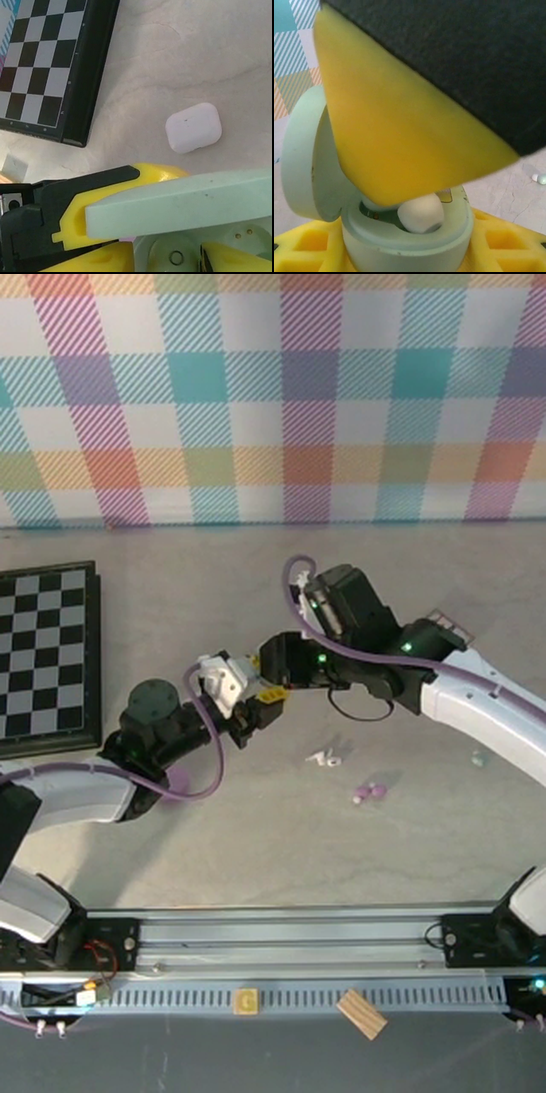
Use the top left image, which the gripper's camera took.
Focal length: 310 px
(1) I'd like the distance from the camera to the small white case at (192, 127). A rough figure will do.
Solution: Roughly 32 centimeters from the viewpoint.
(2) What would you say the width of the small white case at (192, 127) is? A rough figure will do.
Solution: Something like 6 centimeters.
